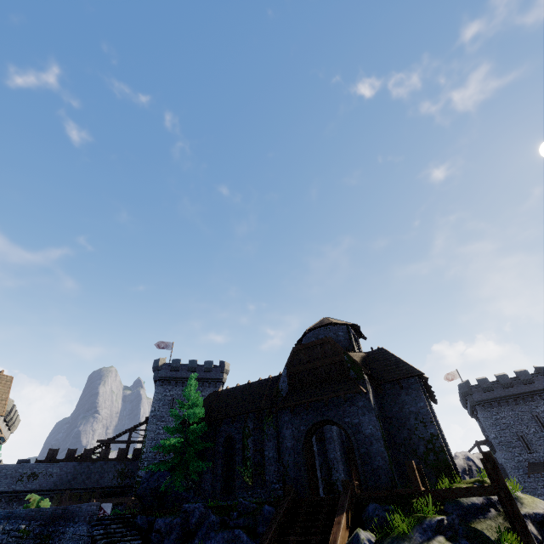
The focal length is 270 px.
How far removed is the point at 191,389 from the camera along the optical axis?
2370cm

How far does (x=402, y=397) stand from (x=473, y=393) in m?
33.2

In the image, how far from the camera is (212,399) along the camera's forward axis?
26984 millimetres

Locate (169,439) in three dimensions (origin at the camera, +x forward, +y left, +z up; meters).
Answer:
(20.45, 7.70, -12.62)

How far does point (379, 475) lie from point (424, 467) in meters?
3.65

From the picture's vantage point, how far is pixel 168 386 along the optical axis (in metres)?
41.4

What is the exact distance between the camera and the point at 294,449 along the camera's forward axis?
1700 centimetres

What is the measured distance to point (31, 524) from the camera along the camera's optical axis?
15422 mm

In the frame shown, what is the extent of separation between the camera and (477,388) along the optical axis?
136ft

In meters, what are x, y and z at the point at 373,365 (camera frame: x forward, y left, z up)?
(20.80, -7.77, -7.12)

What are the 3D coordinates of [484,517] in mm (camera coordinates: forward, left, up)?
(12078, -9417, -10889)

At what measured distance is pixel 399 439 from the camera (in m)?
17.1

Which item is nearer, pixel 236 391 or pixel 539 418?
pixel 236 391

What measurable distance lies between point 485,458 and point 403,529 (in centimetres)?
441

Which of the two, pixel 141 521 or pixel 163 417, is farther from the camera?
pixel 163 417

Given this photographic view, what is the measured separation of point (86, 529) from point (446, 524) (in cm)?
1695

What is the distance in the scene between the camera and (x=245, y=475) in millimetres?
20250

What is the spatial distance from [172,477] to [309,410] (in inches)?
442

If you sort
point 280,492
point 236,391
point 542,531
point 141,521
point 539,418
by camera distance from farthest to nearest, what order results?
point 539,418 → point 236,391 → point 280,492 → point 141,521 → point 542,531

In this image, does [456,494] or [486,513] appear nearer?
[456,494]

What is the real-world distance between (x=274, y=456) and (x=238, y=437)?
3857 mm

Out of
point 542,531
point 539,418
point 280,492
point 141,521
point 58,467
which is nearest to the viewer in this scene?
point 542,531

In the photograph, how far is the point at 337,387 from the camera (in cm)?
1733
